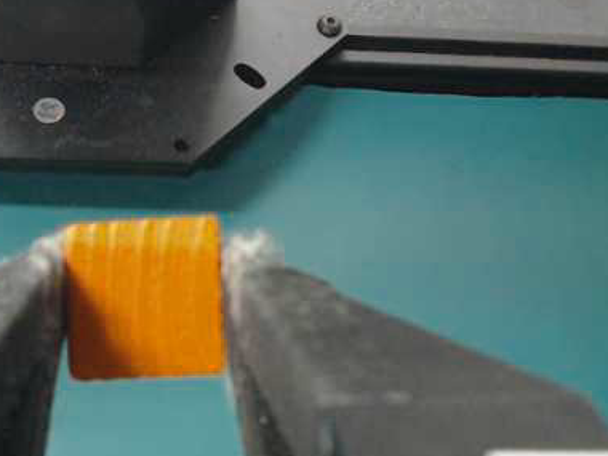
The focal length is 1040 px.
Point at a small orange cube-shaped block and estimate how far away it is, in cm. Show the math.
Pixel: (143, 295)
Edges: (66, 302), (223, 294)
Size in pixels = √((223 - 66)² + (302 - 294)²) = 157 px
Real size ≈ 2.2 cm
Depth = focal length × real size / size in pixels = 1040 × 2.2 / 157 = 14.6 cm
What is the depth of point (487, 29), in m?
0.414
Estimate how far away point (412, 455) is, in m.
0.081
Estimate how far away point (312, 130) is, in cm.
37.3
